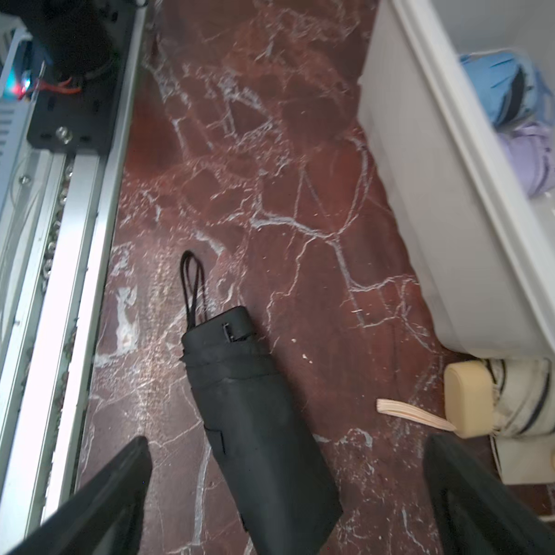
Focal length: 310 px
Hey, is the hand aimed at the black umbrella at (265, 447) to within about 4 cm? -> No.
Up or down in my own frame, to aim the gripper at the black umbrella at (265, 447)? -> Down.
